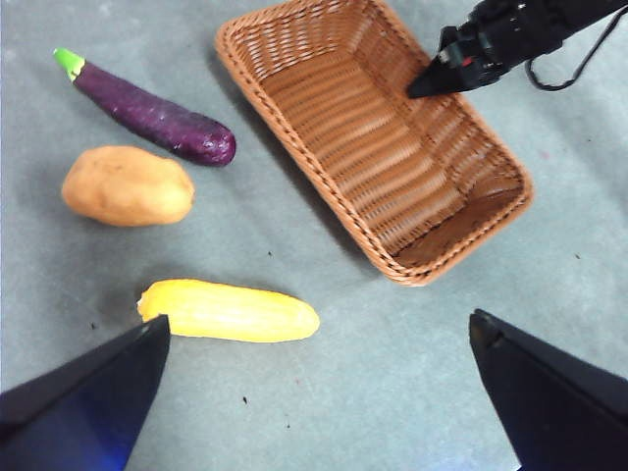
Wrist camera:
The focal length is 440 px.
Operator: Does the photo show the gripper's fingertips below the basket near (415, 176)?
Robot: Yes.
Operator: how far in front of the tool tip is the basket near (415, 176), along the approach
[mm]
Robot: 348 mm.
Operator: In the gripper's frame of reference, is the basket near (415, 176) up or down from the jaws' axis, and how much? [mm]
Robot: Down by 33 mm.
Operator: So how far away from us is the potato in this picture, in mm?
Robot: 324 mm.
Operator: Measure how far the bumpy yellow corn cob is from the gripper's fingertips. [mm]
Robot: 205 mm.
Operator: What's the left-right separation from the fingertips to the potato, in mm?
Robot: Left by 146 mm.
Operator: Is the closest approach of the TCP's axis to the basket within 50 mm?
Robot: No.
